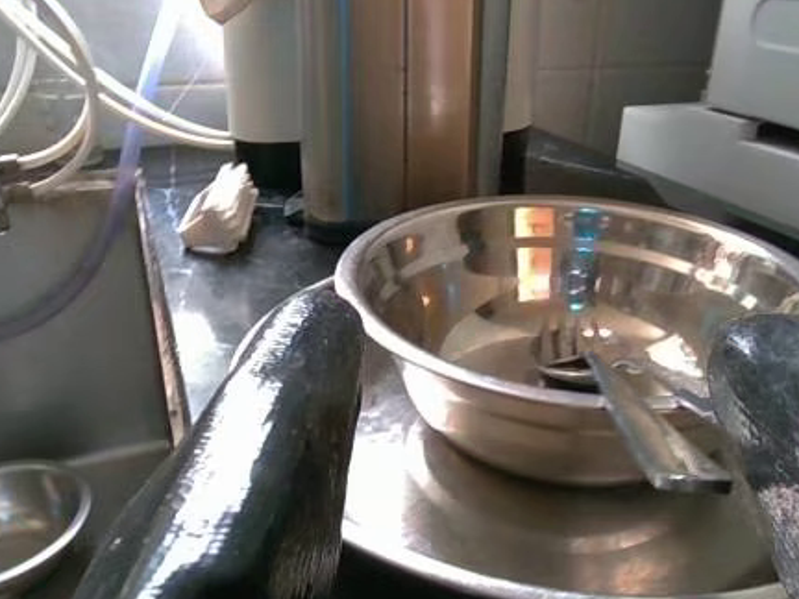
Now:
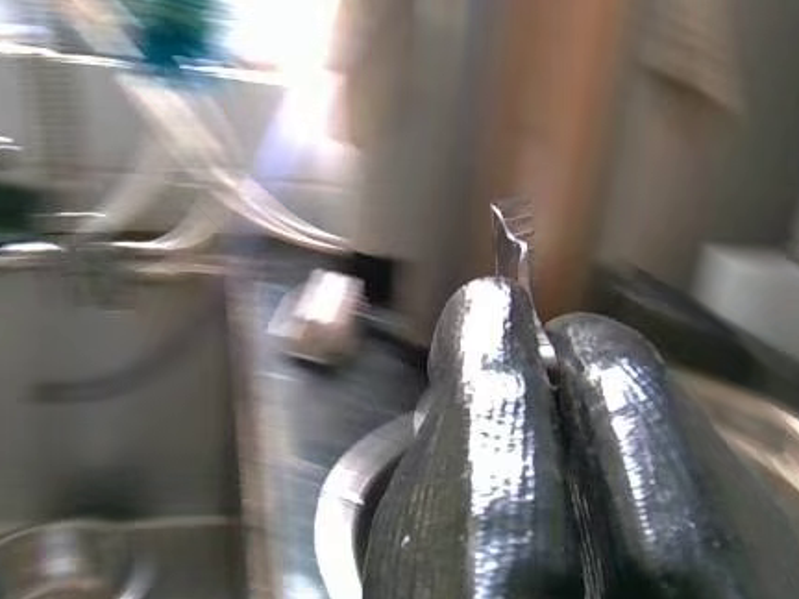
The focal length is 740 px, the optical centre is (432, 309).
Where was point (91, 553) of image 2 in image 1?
[34, 492]
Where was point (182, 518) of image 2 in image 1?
[125, 449]
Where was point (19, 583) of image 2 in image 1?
out of view
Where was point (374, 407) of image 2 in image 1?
[286, 281]
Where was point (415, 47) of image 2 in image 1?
out of view
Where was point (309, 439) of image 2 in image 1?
[219, 317]
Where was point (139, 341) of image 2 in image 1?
[44, 271]
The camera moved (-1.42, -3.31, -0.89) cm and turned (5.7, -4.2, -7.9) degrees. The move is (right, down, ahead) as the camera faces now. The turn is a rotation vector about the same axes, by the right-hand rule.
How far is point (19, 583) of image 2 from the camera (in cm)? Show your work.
In image 1: out of view, so can't triangulate
Estimated depth ~ 50.9 cm
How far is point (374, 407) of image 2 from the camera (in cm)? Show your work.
In image 1: (286, 281)
Lens distortion: small
Without the rotation = (286, 281) rotated by (-5.7, 4.2, 7.9) degrees = (342, 339)
Disparity in y = 339 - 407 = -68 px
Pixels from centre = 339 - 309 = 30 px
Depth = (focal length * move down - pixels from centre * move ahead) / disparity = (740 * (-3.31) - 30 * (-0.89)) / (-68) = (-2449.4 - (-26.7)) / (-68) = -2422.7 / (-68) = 35.6 cm
